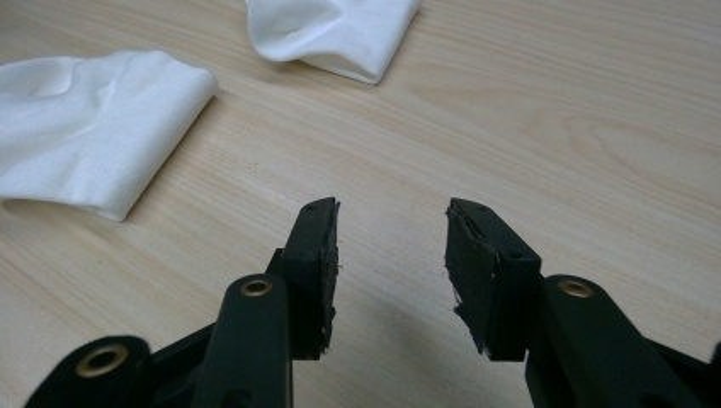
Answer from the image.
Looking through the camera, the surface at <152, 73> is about 16.9 cm away.
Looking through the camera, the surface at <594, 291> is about 6.5 cm away.
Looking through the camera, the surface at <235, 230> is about 14.7 cm away.
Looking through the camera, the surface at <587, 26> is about 22.0 cm away.
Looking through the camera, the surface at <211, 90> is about 18.1 cm away.
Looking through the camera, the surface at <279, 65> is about 20.4 cm away.
